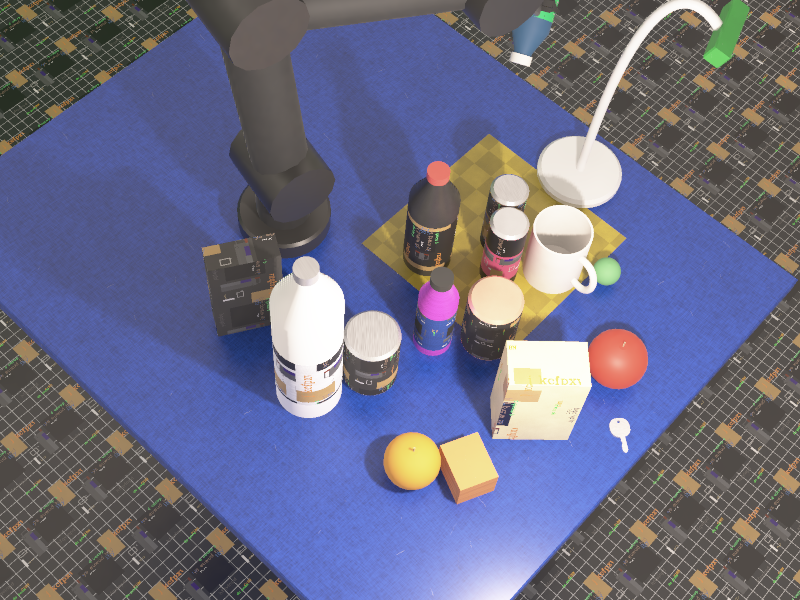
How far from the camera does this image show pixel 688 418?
2.642 m

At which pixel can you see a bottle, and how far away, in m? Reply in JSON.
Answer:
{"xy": [436, 313], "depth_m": 1.542}

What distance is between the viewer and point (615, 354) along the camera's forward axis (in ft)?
5.177

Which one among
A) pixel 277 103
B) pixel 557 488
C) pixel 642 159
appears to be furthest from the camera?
pixel 642 159

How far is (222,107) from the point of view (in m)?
1.834

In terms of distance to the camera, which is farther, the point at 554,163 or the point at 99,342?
the point at 554,163

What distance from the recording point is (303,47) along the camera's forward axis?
74.87 inches

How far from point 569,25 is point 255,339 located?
1854mm

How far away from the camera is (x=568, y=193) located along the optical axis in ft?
5.800

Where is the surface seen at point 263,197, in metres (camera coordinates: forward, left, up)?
(1.589, 0.180, 0.135)

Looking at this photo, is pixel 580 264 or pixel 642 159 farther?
pixel 642 159

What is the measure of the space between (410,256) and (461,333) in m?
0.133

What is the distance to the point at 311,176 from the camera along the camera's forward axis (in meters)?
1.578

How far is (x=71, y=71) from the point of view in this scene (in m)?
3.024

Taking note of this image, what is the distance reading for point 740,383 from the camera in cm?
269.2

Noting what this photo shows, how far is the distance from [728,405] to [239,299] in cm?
145.9

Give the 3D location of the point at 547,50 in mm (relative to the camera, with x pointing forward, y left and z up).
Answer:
(3145, -386, 652)

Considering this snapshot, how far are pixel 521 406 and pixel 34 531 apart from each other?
133.7 cm
